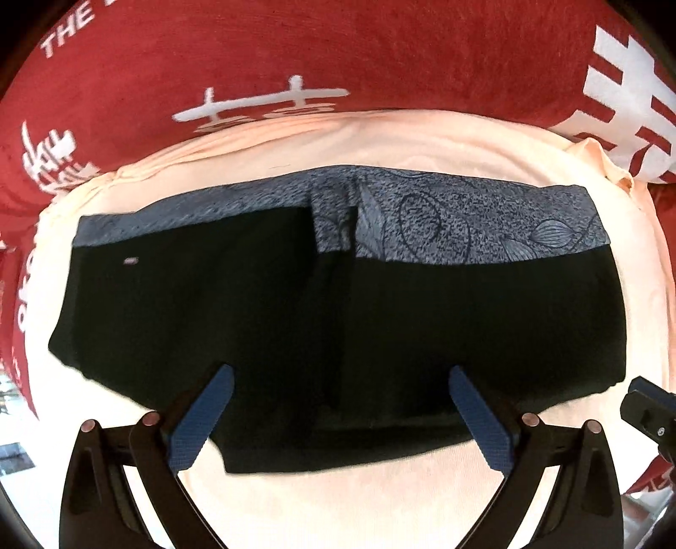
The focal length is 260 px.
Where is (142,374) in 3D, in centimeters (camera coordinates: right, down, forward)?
(-17.3, 7.6, 17.0)

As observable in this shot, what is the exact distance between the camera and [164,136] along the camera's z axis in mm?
183

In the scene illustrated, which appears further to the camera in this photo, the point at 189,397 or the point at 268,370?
the point at 268,370

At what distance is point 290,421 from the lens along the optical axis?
13.3 centimetres

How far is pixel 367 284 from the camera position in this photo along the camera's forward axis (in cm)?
13.5

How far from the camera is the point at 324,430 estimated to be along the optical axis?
12.9cm

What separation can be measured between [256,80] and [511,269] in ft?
0.719

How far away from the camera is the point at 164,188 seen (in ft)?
0.765

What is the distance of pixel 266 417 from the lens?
13.5 centimetres

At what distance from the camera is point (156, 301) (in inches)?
7.25

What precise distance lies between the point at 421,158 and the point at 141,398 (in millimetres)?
320

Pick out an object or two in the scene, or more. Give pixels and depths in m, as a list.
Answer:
- grey-blue patterned waistband (464,218): 0.138 m
- pants (262,321): 0.154 m
- peach cloth (338,501): 0.154 m

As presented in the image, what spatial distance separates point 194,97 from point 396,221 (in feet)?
0.630

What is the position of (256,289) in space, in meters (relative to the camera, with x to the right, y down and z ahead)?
(-0.054, 0.001, 0.161)

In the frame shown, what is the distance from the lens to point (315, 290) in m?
0.149

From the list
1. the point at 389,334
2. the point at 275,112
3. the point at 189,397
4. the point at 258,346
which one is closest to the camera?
the point at 189,397

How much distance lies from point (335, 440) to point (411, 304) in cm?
8.7

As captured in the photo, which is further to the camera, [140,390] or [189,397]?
[140,390]
